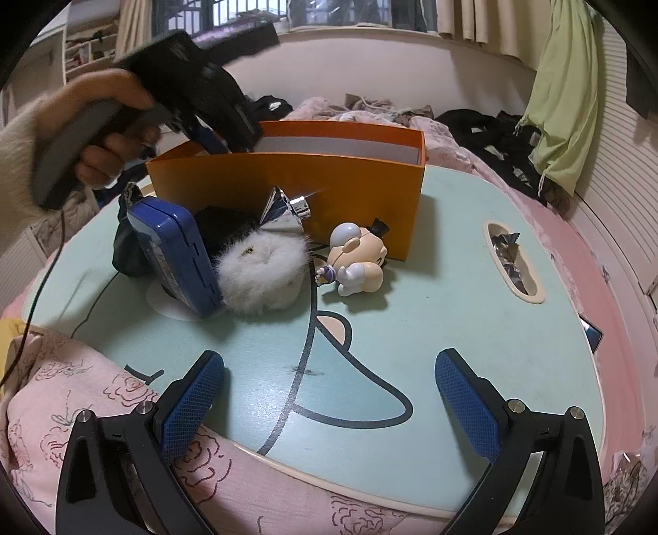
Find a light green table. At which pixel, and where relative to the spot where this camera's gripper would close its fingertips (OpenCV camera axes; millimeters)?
(452,313), offset (81, -18, 20)

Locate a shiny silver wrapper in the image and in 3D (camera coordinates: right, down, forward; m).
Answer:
(284, 210), at (-0.027, -0.048, 0.161)

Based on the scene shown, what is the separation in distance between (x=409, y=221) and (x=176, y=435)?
17.1 cm

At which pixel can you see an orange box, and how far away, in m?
[288,181], 0.164 m

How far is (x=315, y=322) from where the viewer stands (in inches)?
5.97

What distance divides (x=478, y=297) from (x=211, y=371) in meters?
0.171

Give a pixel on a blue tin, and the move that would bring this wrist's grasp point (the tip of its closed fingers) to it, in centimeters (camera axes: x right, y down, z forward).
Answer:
(177, 251), offset (-7.7, -5.3, -1.4)

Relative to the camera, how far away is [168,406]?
2.69 inches

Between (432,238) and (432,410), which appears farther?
(432,238)

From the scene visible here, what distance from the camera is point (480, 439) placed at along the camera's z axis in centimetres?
6.4

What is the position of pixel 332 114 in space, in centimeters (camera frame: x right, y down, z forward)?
(2.6, -61.8, 77.9)

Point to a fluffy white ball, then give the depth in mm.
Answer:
(263, 272), 146 mm

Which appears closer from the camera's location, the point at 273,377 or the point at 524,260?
the point at 273,377

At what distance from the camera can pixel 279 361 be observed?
0.134m

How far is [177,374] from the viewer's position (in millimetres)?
128

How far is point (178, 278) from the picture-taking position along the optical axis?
0.415 feet

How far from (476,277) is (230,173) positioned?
20.2 cm

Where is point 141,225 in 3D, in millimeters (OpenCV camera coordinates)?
(-102, -33, 113)

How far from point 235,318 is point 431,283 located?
134 mm

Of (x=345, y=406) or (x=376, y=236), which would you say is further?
(x=376, y=236)

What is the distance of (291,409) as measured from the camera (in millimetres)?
115

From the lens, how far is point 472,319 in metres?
0.144

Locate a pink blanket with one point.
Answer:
(82, 395)
